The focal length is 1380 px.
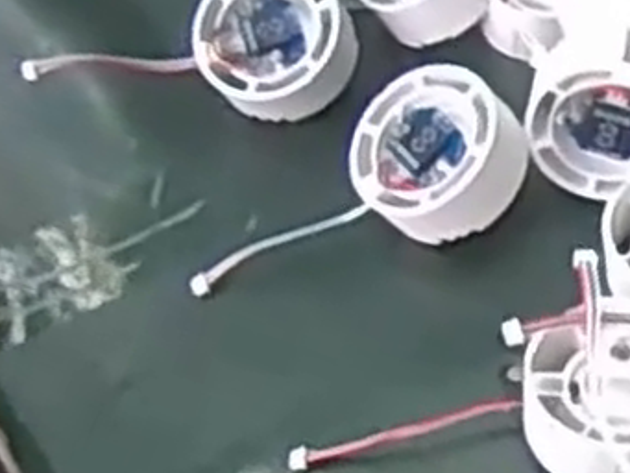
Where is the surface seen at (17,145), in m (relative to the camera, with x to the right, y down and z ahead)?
(-0.109, -0.034, 0.537)

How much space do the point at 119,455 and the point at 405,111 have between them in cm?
14.4

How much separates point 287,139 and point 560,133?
4.36 inches

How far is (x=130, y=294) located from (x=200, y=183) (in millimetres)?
60

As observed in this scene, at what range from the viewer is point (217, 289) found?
0.460 m

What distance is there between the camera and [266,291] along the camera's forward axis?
45.6cm

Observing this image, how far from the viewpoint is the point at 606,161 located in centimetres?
44.7

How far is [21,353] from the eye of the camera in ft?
1.444

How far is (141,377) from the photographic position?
1.430 feet

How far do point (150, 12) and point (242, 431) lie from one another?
0.707ft

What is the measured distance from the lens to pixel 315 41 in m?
0.500

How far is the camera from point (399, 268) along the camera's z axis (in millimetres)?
455

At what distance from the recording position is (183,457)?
419 millimetres

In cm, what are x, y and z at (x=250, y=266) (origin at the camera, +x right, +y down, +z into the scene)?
(-2.1, 1.0, 46.2)

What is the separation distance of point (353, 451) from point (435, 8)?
0.608 feet

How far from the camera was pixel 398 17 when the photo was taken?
1.694ft

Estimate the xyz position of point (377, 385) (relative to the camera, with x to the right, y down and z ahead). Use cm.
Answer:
(2.0, 4.7, 43.5)
